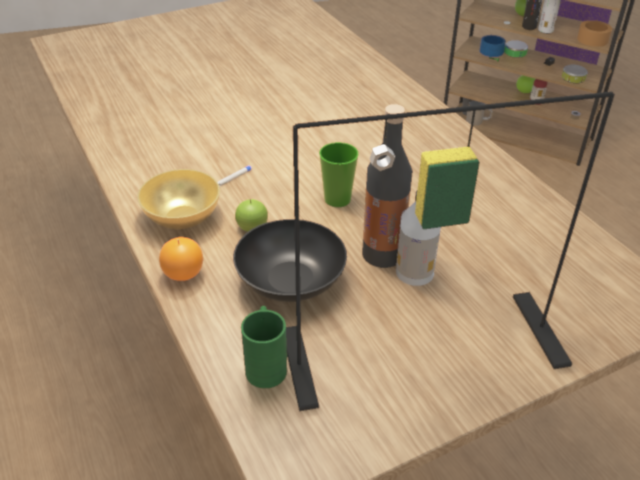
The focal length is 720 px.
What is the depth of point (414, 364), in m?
1.13
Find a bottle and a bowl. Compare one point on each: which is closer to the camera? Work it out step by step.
Bottle: pixel (386, 198), depth ≈ 119.3 cm
Bowl: pixel (179, 198), depth ≈ 142.7 cm
Compare the depths: 119.3 < 142.7
Closer: bottle
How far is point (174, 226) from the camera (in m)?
1.33
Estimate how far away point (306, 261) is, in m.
1.30
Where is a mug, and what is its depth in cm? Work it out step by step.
Pixel: (265, 355)
Edges: (262, 306), (266, 388)
Size in the image = √((266 - 262)² + (388 - 306)²) = 82 px
Actual size ≈ 12.4 cm
Distance = focal length · actual size / size in the image = 720 · 12.4 / 82 = 108.9 cm
